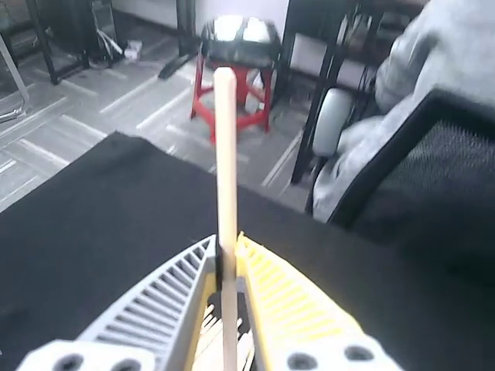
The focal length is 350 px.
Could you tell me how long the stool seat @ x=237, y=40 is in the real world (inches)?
13.1 in
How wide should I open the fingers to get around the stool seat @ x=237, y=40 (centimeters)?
21.0 cm
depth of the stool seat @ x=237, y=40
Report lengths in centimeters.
138.7 cm
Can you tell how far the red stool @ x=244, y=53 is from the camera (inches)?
56.5 in
